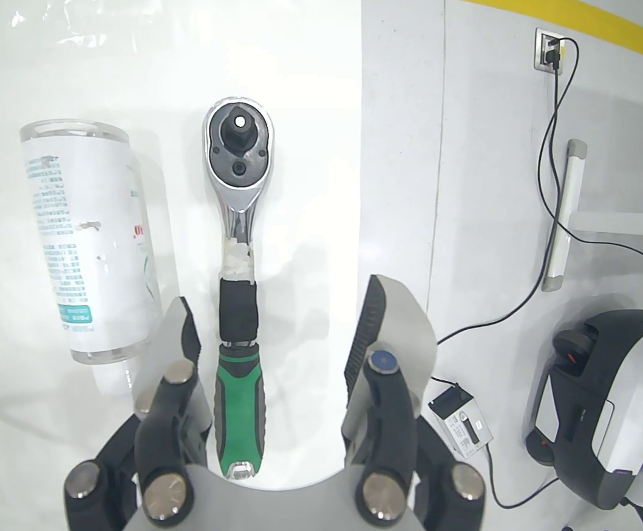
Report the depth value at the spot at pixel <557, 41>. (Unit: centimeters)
94.2 centimeters

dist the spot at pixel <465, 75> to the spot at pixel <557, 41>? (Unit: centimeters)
40.2 centimeters

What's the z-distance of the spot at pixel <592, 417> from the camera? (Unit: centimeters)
88.8 centimeters

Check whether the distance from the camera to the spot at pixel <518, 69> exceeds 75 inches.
No

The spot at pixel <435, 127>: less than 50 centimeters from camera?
No

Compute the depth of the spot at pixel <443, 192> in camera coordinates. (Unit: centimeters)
85.1 centimeters

